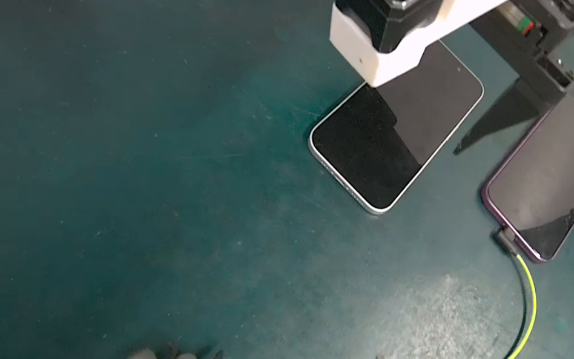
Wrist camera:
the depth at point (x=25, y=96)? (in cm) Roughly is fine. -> 25 cm
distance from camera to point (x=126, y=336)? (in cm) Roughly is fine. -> 22 cm
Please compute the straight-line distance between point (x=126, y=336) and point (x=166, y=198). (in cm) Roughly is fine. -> 7 cm
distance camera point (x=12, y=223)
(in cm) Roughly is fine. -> 23 cm
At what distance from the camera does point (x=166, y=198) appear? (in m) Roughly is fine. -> 0.25 m
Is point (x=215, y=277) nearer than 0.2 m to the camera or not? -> no
